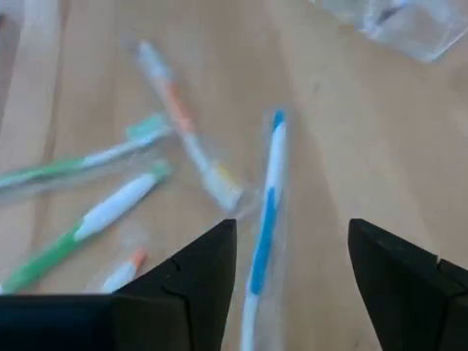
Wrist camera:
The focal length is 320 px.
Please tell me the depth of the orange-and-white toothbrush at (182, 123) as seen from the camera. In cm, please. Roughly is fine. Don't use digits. Twenty-three centimetres.
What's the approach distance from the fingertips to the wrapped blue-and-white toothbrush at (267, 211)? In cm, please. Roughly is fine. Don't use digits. Eight centimetres.
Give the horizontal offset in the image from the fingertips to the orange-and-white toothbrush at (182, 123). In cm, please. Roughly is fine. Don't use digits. Left by seven centimetres.
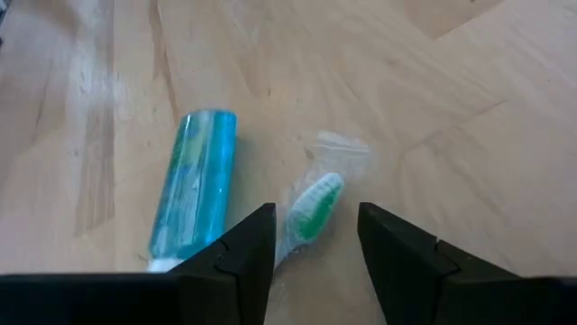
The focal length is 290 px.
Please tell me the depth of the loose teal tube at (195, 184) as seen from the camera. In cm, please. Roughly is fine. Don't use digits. Twelve centimetres.
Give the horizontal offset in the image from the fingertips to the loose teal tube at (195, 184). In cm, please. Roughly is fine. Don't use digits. Left by five centimetres.
